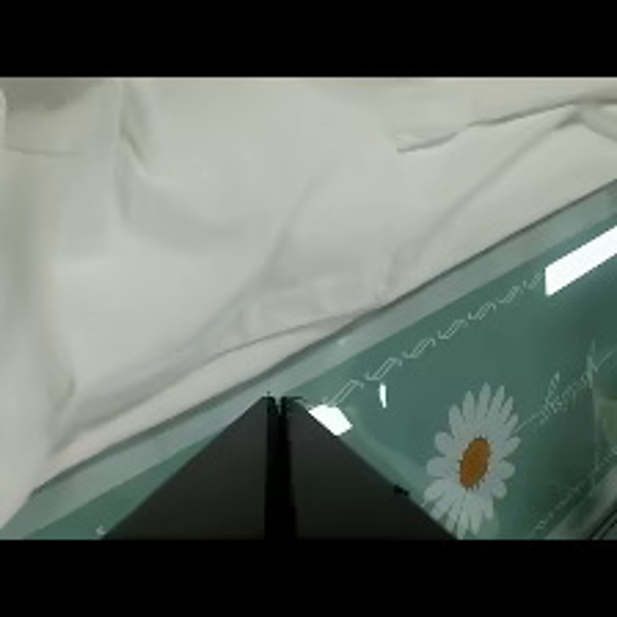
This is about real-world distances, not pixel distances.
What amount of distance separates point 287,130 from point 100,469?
0.179m

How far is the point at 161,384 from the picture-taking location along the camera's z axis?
0.297 meters

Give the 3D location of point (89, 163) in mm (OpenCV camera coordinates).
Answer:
(-77, -61, 259)

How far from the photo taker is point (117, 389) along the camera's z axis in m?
0.283

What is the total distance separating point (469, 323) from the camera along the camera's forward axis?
1.461ft

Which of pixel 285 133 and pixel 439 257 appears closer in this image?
pixel 285 133

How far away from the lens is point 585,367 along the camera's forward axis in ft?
1.859

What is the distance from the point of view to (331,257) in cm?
35.2

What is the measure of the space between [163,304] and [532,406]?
344mm

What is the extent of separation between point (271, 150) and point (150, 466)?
0.158 meters

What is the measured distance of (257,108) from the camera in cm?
30.5

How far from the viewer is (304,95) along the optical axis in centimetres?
32.1

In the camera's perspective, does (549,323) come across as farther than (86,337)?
Yes

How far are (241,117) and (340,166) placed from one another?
0.067 m

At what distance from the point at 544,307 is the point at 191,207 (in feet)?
1.054

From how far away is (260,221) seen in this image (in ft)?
1.040

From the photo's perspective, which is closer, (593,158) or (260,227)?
(260,227)

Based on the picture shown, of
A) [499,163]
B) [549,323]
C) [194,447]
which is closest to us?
[194,447]

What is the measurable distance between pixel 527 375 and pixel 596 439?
156 mm

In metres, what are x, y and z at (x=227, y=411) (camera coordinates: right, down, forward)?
(-0.030, 0.046, 0.324)

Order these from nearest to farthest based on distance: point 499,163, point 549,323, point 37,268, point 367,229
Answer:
point 37,268 < point 367,229 < point 499,163 < point 549,323

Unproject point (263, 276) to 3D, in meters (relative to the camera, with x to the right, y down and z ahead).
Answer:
(-0.012, -0.021, 0.324)

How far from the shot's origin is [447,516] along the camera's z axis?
0.468 metres
